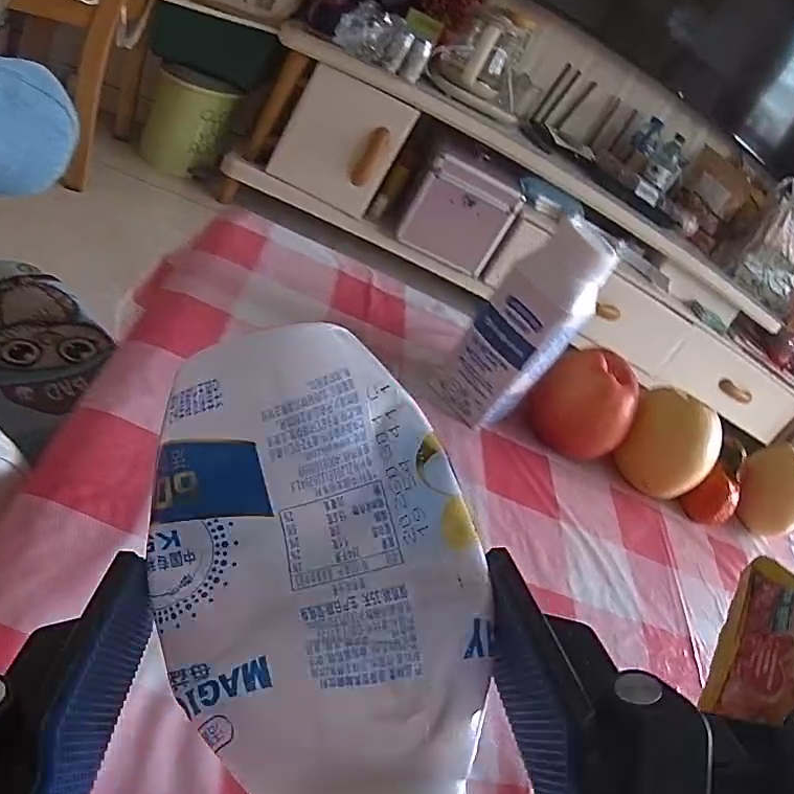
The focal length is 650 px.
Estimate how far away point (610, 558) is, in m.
0.36
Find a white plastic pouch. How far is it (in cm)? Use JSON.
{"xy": [316, 547], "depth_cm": 10.7}
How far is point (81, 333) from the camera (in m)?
0.58
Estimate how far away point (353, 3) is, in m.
1.19
